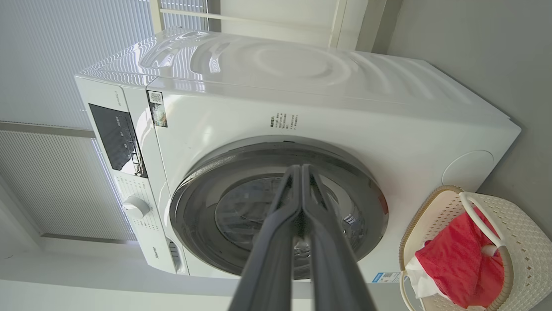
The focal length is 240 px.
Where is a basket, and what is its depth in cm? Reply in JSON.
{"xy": [531, 258], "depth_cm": 34.4}
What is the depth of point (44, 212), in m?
1.871
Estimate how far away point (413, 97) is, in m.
0.507
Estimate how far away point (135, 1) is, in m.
1.182
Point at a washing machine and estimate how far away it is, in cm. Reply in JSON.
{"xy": [220, 107], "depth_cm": 41.0}
